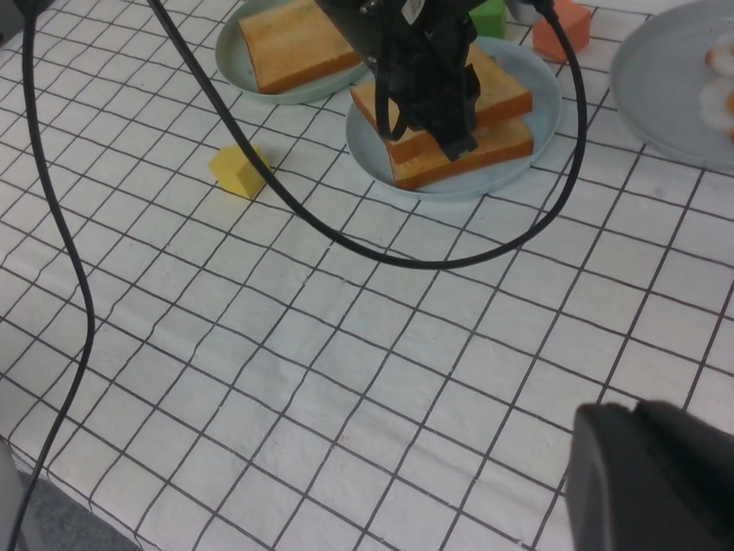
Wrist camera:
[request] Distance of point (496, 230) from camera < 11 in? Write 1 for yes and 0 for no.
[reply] 0
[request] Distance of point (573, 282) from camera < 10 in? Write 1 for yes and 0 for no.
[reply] 0
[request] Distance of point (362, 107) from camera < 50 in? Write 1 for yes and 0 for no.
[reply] 1
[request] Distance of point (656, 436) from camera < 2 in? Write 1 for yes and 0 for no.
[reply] 0
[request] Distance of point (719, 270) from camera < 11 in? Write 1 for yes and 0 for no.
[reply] 0
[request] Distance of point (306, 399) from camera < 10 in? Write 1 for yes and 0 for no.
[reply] 0
